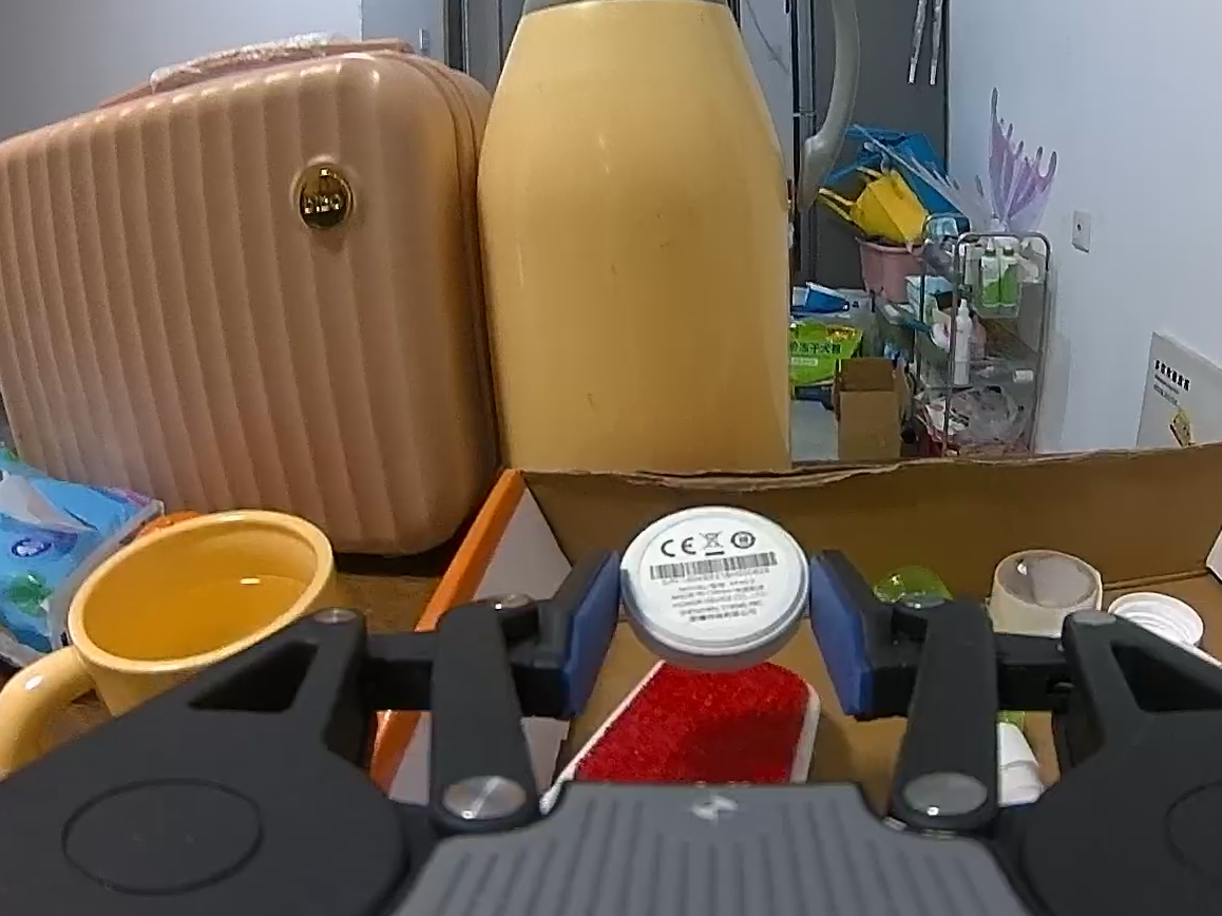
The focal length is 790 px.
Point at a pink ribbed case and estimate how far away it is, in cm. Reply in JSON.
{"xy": [223, 292], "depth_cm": 29.7}
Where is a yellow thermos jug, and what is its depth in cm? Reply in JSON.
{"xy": [629, 197], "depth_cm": 29.8}
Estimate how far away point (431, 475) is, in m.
0.33
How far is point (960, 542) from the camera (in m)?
0.31
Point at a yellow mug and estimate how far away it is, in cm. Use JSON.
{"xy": [193, 618], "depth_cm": 23.0}
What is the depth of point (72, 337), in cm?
30.0
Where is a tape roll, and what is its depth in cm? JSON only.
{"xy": [1047, 592], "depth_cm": 29.4}
